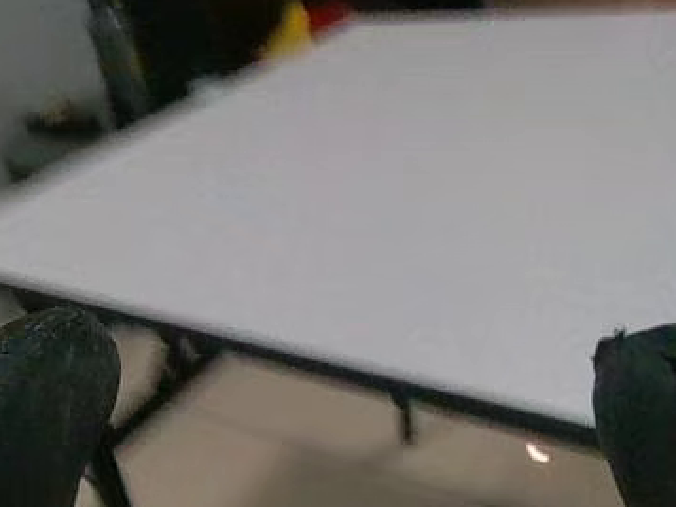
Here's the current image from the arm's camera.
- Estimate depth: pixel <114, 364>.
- 0.100 m
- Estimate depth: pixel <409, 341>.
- 0.373 m
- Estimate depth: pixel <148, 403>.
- 0.679 m
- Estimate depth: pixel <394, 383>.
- 0.353 m
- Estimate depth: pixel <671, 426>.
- 0.082 m
